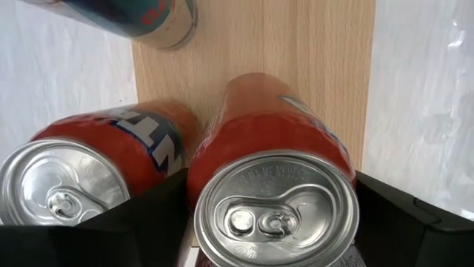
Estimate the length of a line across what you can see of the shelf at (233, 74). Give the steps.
Real span ≈ 19.3 cm
Opposite edges: (134, 66), (368, 85)
Span in pixels = √((368 − 134)² + (85 − 66)²) = 235 px
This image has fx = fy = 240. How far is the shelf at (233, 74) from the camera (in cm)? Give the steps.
Distance from the camera = focal length × real span ÷ span in pixels = 240 × 19.3 ÷ 235 = 19.7 cm
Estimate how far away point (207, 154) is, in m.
0.079
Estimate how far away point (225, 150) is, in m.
0.076
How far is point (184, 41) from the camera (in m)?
0.180
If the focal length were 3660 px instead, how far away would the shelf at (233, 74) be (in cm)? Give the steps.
Distance from the camera = focal length × real span ÷ span in pixels = 3660 × 19.3 ÷ 235 = 300.6 cm
